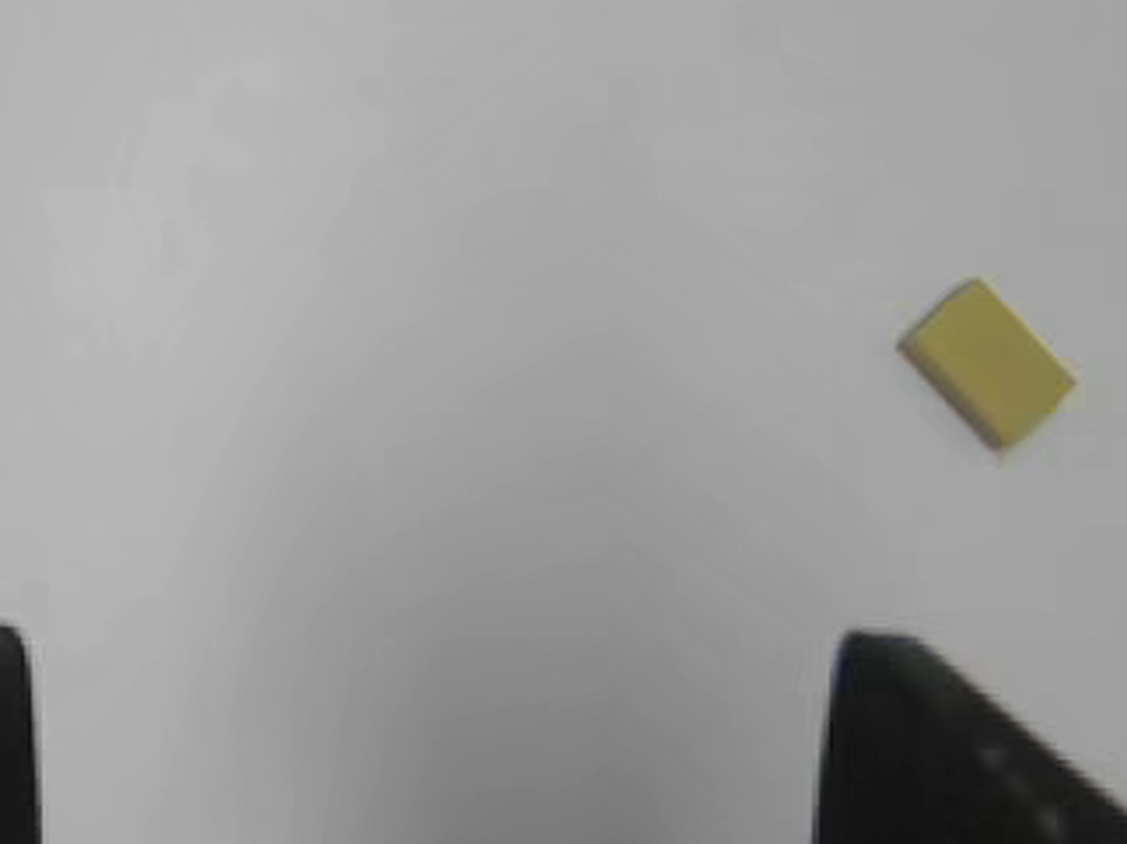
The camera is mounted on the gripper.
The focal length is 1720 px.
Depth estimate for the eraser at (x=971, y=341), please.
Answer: 15.1 in.
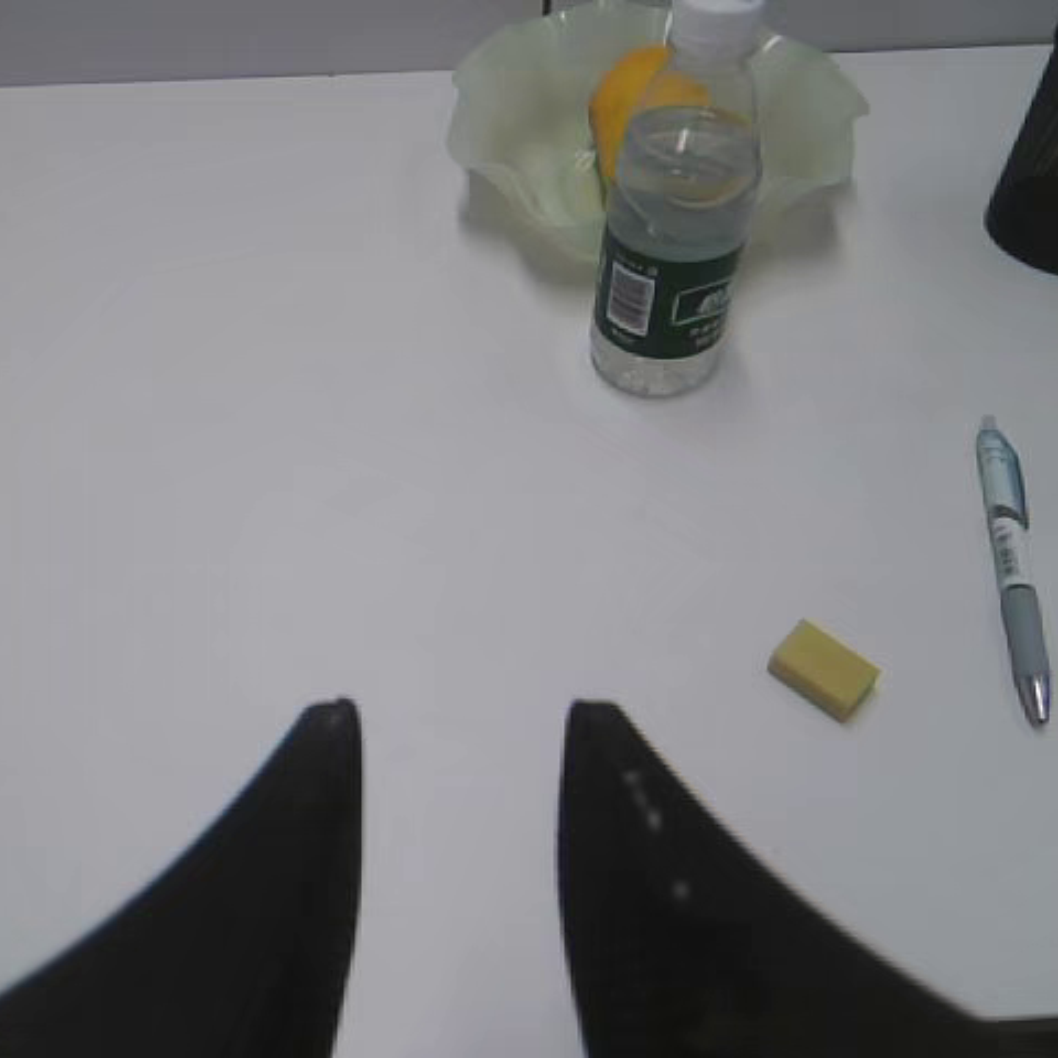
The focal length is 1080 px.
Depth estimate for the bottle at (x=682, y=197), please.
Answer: 16.4 in.
